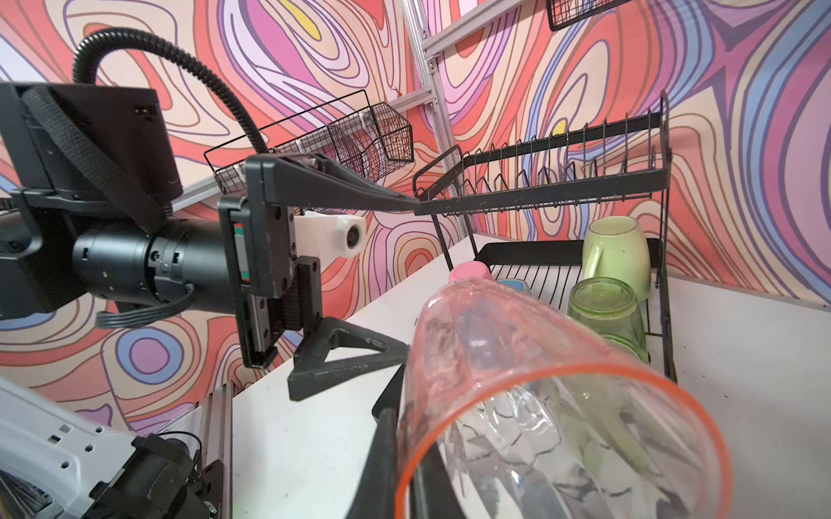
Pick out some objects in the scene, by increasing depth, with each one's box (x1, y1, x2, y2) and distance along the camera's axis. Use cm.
green glass cup: [567, 277, 649, 363], 31.0 cm
light green mug: [582, 216, 651, 303], 38.6 cm
pink cup: [449, 261, 493, 282], 43.8 cm
black wire basket: [204, 90, 414, 194], 67.3 cm

